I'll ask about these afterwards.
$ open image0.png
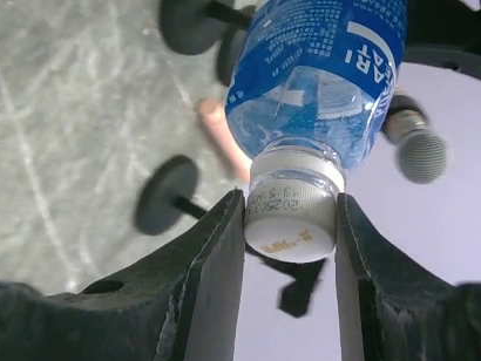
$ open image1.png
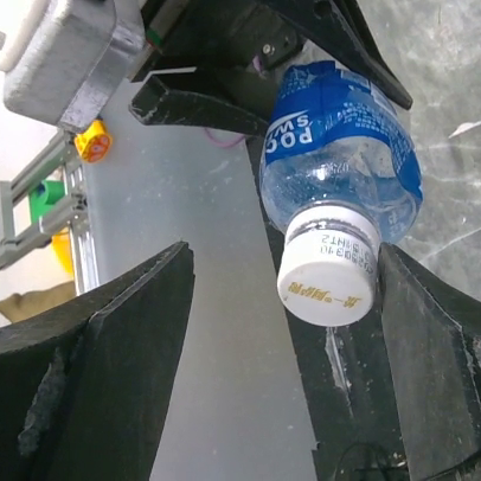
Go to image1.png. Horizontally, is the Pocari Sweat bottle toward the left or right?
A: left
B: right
B
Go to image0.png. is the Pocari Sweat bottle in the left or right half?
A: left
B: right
B
